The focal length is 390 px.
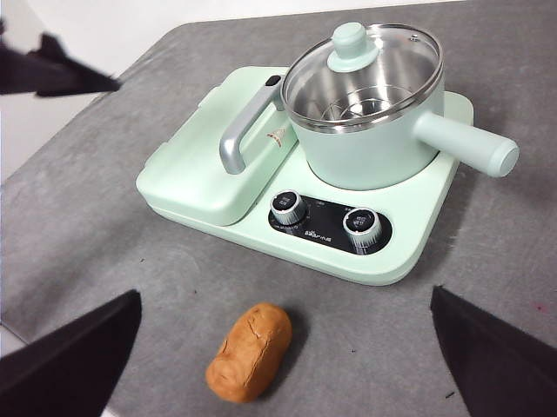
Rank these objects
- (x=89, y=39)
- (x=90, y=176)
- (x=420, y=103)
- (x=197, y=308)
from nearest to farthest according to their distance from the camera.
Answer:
(x=420, y=103)
(x=197, y=308)
(x=90, y=176)
(x=89, y=39)

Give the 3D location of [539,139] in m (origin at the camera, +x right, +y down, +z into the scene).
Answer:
(0.283, -0.076, 0.441)

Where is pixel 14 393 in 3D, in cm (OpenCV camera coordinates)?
(-5.1, 3.5, 7.3)

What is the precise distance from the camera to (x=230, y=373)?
13.34 inches

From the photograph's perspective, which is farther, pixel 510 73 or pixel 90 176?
pixel 90 176

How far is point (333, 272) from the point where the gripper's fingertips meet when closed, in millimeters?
257

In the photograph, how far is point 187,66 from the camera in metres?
0.870

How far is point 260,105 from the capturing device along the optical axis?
442 millimetres

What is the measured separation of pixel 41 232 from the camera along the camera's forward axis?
64.7 centimetres

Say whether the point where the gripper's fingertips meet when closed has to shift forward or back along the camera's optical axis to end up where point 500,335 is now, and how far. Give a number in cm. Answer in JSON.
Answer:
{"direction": "back", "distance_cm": 3.4}

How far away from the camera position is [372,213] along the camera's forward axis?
358mm

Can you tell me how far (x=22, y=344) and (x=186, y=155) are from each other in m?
0.322

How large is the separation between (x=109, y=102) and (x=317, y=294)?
71.8 cm

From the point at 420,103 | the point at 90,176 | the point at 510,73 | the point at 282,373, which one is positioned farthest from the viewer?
the point at 90,176

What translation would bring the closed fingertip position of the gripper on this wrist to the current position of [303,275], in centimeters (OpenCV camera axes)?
(1.8, 4.6, 30.8)

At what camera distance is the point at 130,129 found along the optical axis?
2.530 feet

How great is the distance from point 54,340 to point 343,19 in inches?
31.78

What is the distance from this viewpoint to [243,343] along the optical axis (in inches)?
13.78

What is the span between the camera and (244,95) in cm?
53.7

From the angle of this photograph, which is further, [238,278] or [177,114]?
[177,114]

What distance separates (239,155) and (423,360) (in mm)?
269

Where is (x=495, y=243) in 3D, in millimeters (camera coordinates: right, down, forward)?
(203, 35, 382)

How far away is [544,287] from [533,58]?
34.2 centimetres

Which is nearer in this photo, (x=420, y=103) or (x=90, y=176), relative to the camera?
(x=420, y=103)

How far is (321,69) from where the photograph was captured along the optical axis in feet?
1.367

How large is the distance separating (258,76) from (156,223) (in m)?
0.257

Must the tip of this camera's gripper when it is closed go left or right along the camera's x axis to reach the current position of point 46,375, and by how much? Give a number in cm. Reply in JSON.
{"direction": "left", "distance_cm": 5.0}
